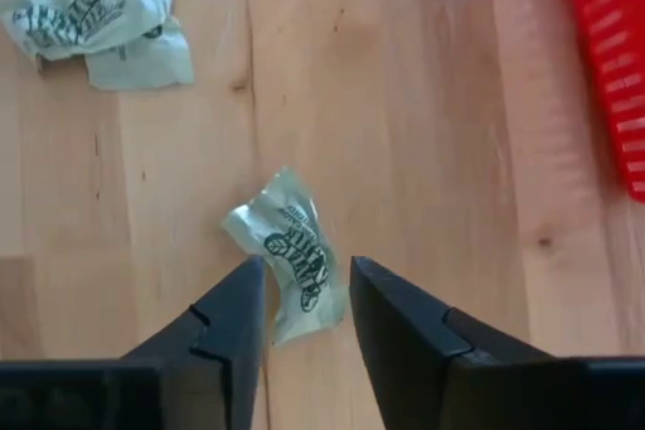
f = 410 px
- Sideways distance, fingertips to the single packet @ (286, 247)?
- left by 0.8 cm
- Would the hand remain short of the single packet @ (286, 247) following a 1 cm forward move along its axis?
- yes
